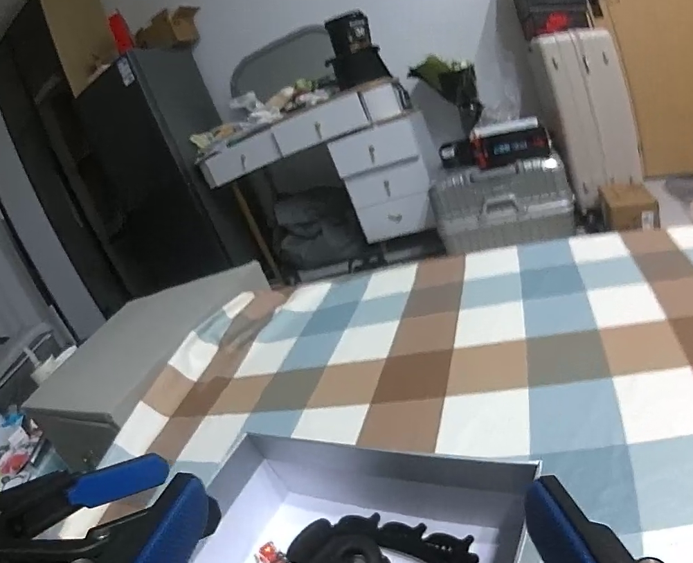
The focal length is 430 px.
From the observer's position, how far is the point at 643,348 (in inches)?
10.44

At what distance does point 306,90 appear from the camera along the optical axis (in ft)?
5.617

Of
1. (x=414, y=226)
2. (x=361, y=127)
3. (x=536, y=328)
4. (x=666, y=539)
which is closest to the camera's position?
(x=666, y=539)

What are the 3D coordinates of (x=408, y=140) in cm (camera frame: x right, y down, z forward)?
(23.1, -54.8, 157.6)

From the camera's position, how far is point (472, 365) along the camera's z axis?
330mm

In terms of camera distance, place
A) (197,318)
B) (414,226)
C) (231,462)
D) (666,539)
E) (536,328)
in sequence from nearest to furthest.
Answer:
(666,539), (231,462), (536,328), (197,318), (414,226)

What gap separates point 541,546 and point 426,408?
0.740 feet

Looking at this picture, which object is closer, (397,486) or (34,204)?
(397,486)

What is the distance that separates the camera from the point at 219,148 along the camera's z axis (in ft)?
5.926

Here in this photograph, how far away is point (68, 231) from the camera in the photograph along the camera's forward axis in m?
2.376

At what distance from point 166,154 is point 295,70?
725 mm

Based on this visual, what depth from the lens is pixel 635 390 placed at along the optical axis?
235 mm

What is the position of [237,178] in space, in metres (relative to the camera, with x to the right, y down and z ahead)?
(-0.490, -0.480, 1.867)

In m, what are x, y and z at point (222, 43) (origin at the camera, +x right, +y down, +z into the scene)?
(-0.667, -1.311, 1.991)

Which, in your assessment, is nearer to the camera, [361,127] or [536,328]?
[536,328]

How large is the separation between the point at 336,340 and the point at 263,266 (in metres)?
1.779

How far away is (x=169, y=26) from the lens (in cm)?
183.3

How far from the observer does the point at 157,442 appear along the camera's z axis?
406 mm

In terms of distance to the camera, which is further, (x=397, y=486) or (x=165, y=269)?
(x=165, y=269)

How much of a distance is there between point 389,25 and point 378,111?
0.587m

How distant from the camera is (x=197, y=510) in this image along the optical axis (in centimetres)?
9.2

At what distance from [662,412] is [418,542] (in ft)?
0.582

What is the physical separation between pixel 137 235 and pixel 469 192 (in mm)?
1744
